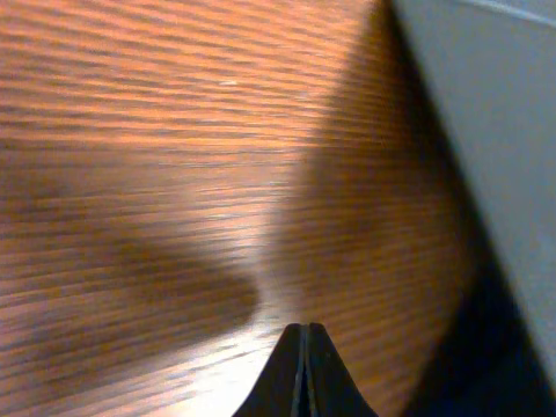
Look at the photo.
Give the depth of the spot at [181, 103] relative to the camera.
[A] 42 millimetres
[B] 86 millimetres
[B]
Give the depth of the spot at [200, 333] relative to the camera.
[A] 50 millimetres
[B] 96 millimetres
[B]
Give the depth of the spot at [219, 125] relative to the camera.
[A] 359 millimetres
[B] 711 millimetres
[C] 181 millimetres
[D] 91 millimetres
[D]
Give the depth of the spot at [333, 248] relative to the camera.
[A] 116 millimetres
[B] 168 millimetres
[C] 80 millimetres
[A]
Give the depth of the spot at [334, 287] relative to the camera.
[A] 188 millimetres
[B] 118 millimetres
[B]
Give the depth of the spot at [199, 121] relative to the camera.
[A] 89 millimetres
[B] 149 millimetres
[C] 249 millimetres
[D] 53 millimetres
[A]
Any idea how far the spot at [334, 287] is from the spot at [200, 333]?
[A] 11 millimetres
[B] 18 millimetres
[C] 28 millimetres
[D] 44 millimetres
[D]
